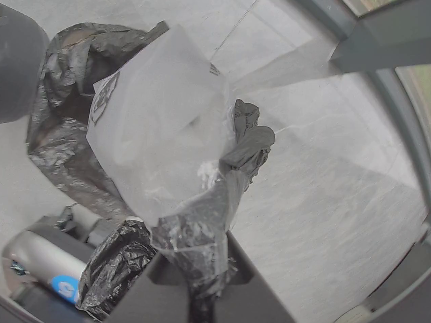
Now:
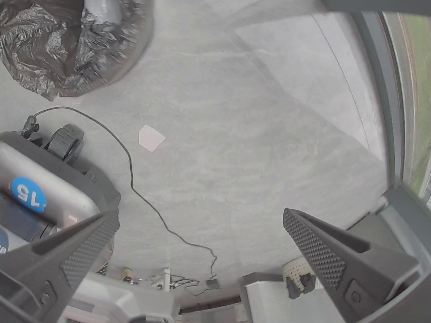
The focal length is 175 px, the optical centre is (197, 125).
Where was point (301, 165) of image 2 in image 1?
[342, 222]
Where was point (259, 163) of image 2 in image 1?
[303, 231]
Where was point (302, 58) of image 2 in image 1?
[329, 123]
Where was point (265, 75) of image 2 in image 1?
[299, 147]
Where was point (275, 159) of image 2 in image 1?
[318, 223]
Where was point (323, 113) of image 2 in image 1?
[356, 167]
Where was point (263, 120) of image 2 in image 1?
[302, 190]
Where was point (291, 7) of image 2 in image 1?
[311, 79]
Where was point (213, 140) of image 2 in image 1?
[255, 218]
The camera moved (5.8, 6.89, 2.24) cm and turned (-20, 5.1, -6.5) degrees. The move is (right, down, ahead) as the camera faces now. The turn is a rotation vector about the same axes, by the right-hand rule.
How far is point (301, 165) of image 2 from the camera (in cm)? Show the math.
Same point in image 1: (342, 222)
Lens distortion: too large to triangulate
Depth by eye ≈ 62.5 cm
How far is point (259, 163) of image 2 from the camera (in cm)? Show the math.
Same point in image 1: (303, 231)
Lens distortion: too large to triangulate
Depth by eye ≈ 59.8 cm
